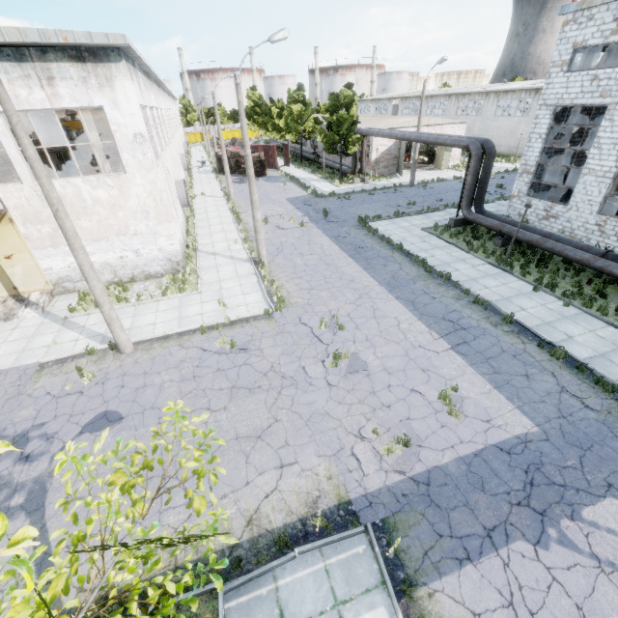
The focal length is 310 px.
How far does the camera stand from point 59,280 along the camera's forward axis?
51.6 feet

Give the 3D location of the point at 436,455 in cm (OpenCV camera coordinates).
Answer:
(328, 375, 793)

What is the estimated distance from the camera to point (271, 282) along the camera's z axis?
51.5 feet

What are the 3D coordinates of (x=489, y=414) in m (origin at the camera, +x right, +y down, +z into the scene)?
(5.16, 3.03, 8.86)

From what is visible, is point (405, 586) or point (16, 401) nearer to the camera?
point (405, 586)

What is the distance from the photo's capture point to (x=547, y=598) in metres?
5.60

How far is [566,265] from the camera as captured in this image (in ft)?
53.1

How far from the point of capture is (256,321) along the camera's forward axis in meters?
13.3

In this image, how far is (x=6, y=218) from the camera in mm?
13758

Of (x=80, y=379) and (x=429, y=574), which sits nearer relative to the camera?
(x=429, y=574)

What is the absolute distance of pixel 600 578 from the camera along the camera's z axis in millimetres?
5785

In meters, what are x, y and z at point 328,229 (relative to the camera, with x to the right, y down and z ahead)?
(1.44, -5.80, 22.50)

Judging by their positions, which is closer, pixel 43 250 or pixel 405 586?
pixel 405 586

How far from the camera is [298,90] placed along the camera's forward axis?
41.3 meters

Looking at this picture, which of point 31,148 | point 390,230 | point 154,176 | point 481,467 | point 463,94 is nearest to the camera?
point 481,467

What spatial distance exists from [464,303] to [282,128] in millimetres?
48278

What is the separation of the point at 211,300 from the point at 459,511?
1235cm

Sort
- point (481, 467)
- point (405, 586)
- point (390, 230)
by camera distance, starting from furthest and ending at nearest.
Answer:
point (390, 230), point (481, 467), point (405, 586)

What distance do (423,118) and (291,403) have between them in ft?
125

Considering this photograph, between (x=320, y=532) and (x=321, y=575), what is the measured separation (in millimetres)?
733

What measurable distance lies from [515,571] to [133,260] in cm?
1846

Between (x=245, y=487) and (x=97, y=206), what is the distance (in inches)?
566

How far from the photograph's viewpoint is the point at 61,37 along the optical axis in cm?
1110
